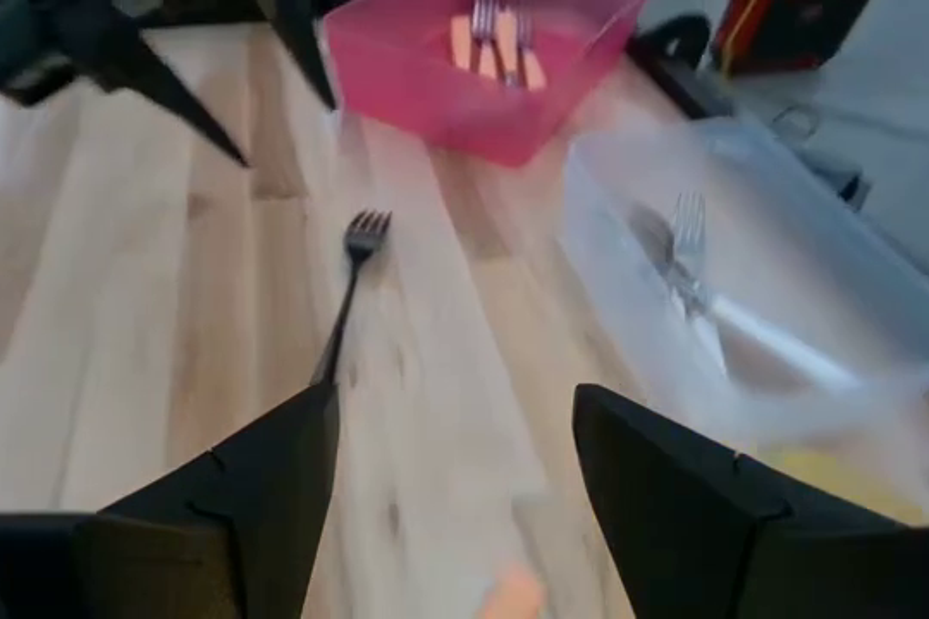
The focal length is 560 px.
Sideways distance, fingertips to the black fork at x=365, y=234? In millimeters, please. 37 mm left.
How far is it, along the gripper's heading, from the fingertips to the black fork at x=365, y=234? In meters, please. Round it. 0.25 m.
